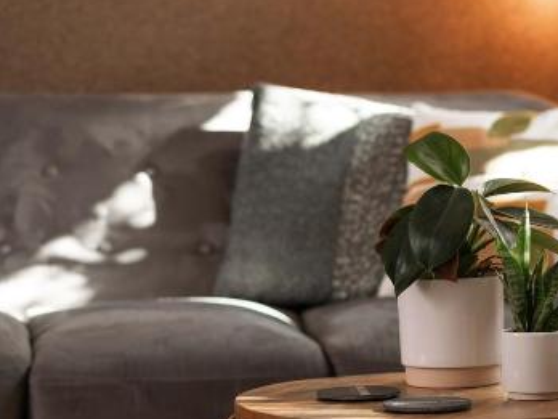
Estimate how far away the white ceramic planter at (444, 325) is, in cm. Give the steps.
Opposite edges: (449, 280), (449, 389)
Physical span ≈ 14.1 cm
Span in pixels = 389 - 280 = 109 px
Focal length ≈ 1640 px
Depth = focal length · physical span / span in pixels = 1640 · 14.1 / 109 = 212.1 cm
